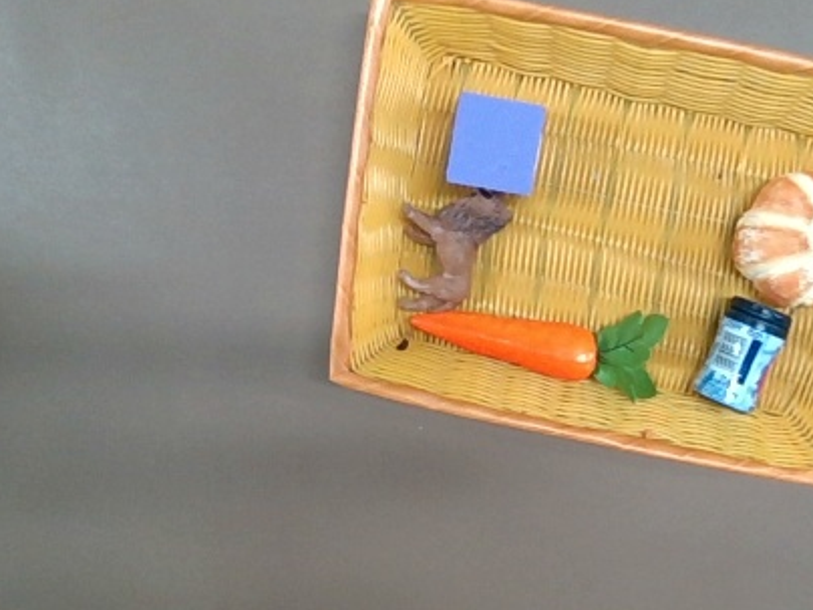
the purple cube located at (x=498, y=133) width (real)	6.0 cm.
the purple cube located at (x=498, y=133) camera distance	52.5 cm.
